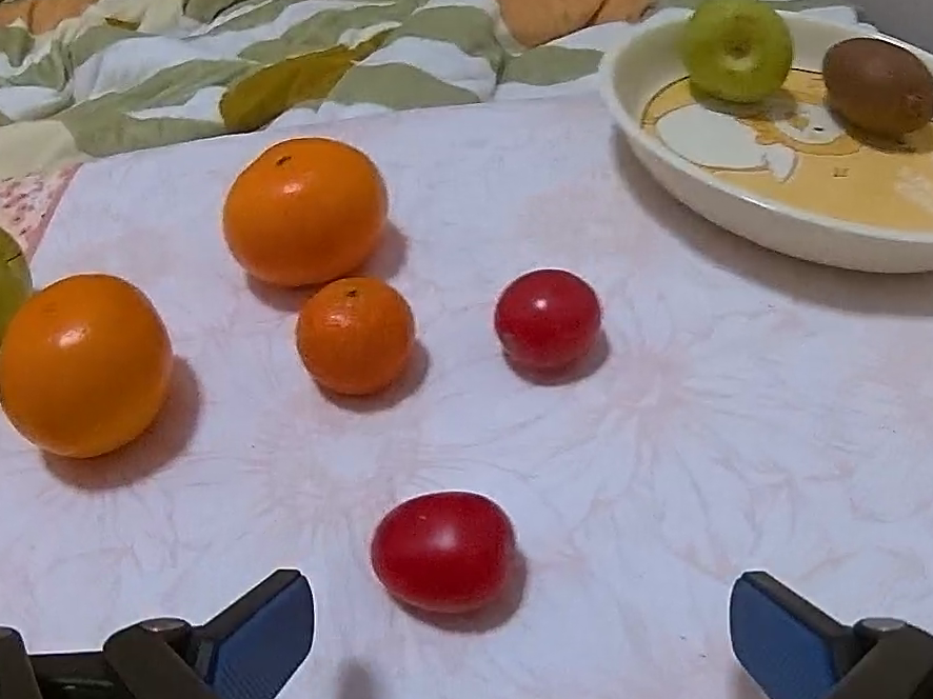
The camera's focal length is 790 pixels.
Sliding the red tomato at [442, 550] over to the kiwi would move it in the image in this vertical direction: up.
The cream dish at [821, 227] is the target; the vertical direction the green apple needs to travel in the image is down.
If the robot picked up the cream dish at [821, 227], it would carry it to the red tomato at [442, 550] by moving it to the left in the frame.
